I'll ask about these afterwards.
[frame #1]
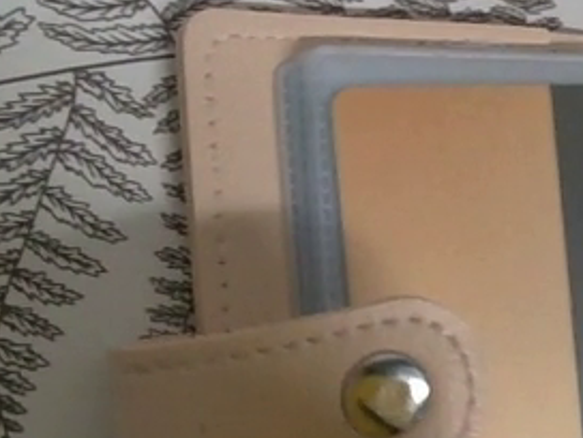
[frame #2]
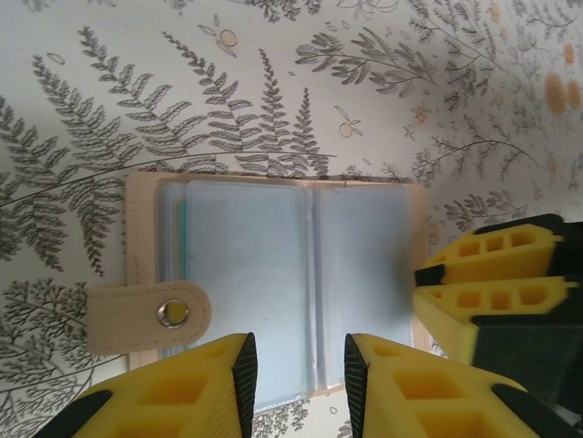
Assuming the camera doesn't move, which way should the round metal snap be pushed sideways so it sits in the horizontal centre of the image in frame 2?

Right

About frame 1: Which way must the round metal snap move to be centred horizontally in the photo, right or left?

Left

